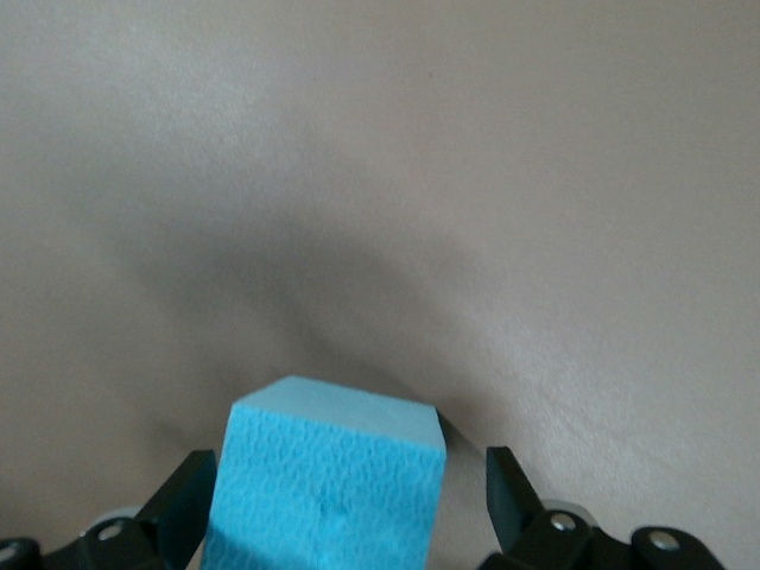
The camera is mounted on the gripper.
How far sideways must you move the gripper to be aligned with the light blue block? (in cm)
0.3 cm to the left
